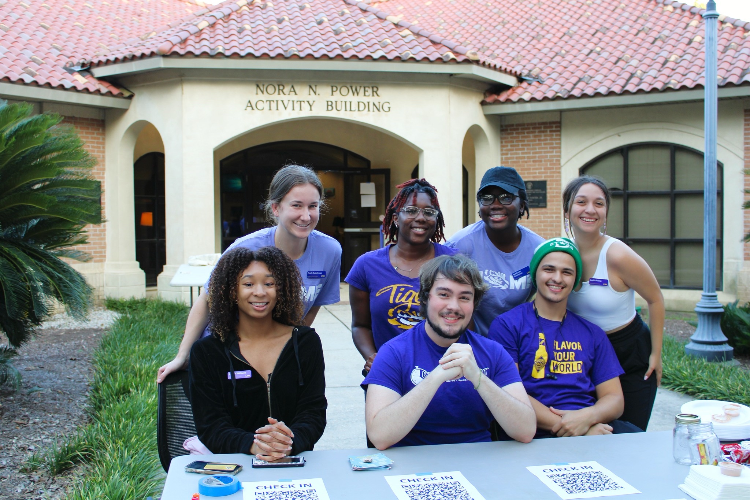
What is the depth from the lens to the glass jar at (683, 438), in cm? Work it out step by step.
Edge pixels: (688, 413), (681, 464)
Real span parallel to the image plane ≈ 18.9 cm
Apparent span = √((688 - 681)² + (464 - 413)²) = 51 px
Focal length ≈ 640 px
Distance from the camera = focal length · real span / apparent span = 640 · 18.9 / 51 = 237.2 cm
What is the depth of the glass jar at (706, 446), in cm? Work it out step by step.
Edge pixels: (705, 421), (705, 464)
Real span parallel to the image plane ≈ 15.7 cm
Apparent span = 464 - 421 = 43 px
Distance from the camera = focal length · real span / apparent span = 640 · 15.7 / 43 = 233.7 cm
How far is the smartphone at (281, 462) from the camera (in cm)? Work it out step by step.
Edge pixels: (251, 462), (305, 461)
Real span parallel to the image plane ≈ 20.1 cm
Apparent span = √((305 - 251)² + (462 - 461)²) = 54 px
Distance from the camera = focal length · real span / apparent span = 640 · 20.1 / 54 = 238.2 cm
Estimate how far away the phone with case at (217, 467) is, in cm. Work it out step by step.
Edge pixels: (185, 465), (240, 470)
Real span parallel to the image plane ≈ 20.1 cm
Apparent span = √((240 - 185)² + (470 - 465)²) = 55 px
Distance from the camera = focal length · real span / apparent span = 640 · 20.1 / 55 = 233.9 cm
